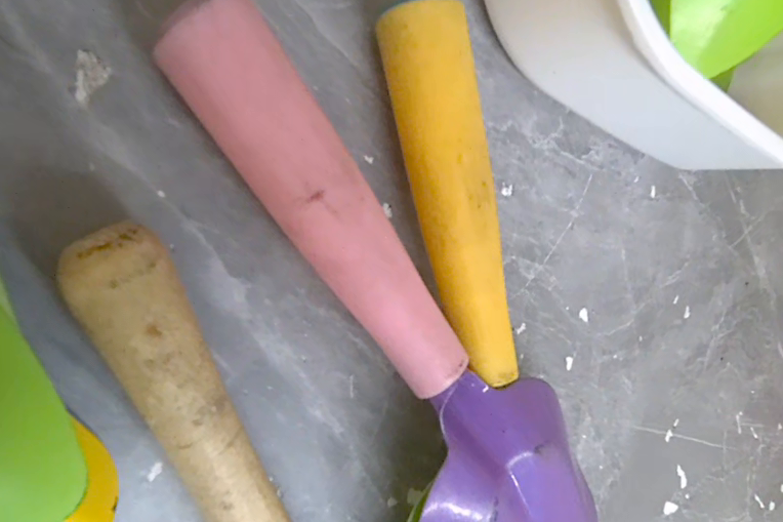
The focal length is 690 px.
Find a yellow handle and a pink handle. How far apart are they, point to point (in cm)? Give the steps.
Yellow handle: pixel (423, 28), depth: about 18.0 cm
Pink handle: pixel (218, 53), depth: about 14.7 cm
Gap in the image plane: about 4.7 cm
Depth gap = 18.0 - 14.7 = 3.3 cm
Total distance = sqrt(gap in the image plane^2 + depth gap^2) = sqrt(4.7^2 + 3.3^2) = 5.7 cm
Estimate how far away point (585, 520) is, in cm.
22.8
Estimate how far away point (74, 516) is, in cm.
14.7
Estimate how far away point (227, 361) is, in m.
0.18
